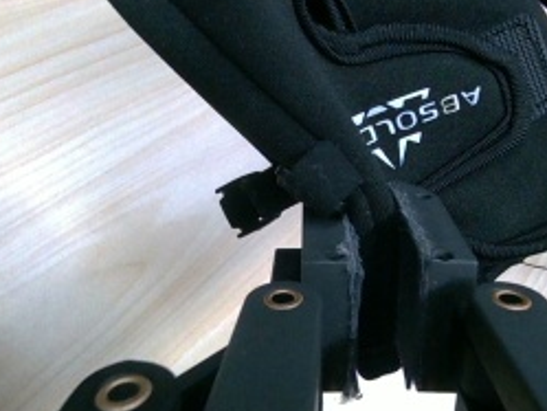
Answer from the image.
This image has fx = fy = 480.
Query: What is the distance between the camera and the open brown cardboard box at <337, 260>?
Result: I'd need a view that shows the open brown cardboard box, and this one doesn't.
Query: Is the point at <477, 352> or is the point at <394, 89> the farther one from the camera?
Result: the point at <394, 89>
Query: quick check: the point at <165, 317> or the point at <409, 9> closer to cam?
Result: the point at <409, 9>
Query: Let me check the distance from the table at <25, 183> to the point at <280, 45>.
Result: 0.216 m
